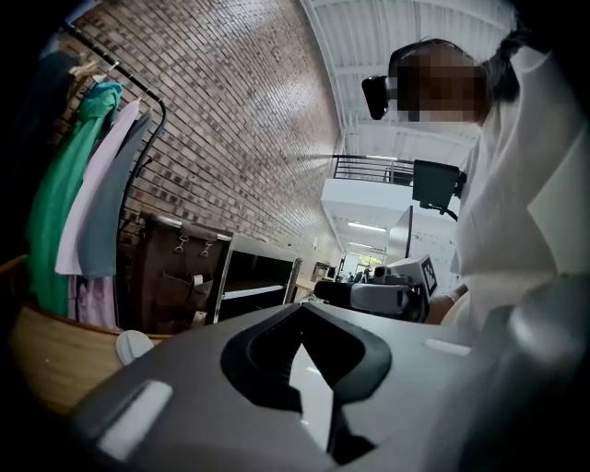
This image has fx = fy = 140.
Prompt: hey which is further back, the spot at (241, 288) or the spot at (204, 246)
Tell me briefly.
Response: The spot at (241, 288) is the farther one.

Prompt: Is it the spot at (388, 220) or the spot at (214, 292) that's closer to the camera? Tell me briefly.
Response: the spot at (214, 292)

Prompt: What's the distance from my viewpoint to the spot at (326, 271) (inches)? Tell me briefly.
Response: Depth: 158.7 inches.

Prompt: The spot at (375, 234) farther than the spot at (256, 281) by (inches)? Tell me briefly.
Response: I'd say 127.8 inches.

